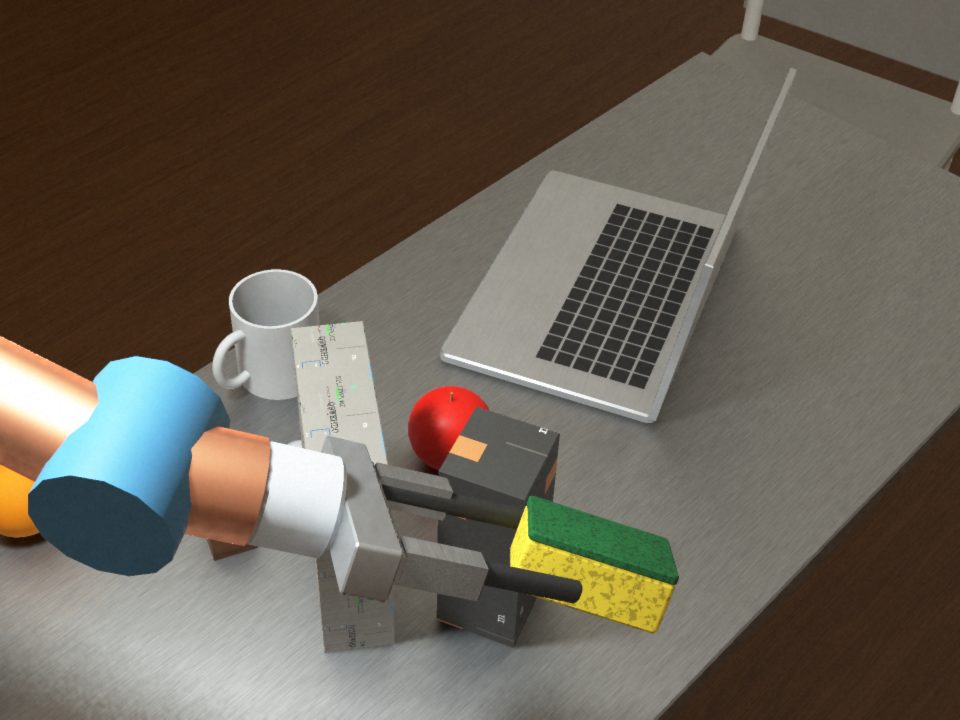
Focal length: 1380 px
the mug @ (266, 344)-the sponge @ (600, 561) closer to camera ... the sponge
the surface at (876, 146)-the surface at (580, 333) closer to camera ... the surface at (580, 333)
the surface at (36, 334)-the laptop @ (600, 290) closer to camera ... the laptop @ (600, 290)
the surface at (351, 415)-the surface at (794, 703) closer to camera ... the surface at (351, 415)
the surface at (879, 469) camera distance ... 1.28 metres
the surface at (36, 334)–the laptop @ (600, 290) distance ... 1.40 metres
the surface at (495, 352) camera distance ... 1.36 metres
